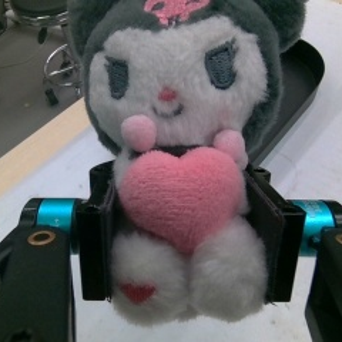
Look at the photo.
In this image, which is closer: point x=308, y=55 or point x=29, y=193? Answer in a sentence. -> Of point x=308, y=55 and point x=29, y=193, the one in front from the camera's view is point x=29, y=193.
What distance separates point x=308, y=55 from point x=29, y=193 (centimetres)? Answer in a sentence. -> Measured point to point, point x=308, y=55 and point x=29, y=193 are 38.8 centimeters apart.
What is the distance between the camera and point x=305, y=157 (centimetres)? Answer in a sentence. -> Point x=305, y=157 appears at a camera distance of 34.5 centimeters.
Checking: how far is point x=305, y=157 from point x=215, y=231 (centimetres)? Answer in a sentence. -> The 3D distance between point x=305, y=157 and point x=215, y=231 comes to 30.1 centimeters.
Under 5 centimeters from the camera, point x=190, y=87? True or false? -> False.
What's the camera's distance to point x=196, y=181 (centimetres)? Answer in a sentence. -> The estimated depth of point x=196, y=181 from the camera is 7.3 centimeters.
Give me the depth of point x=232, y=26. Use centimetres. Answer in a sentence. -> Looking through the camera, point x=232, y=26 is about 8.1 centimeters away.
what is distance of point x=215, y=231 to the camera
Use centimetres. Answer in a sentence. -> The distance from the camera to point x=215, y=231 is 7.7 centimeters.
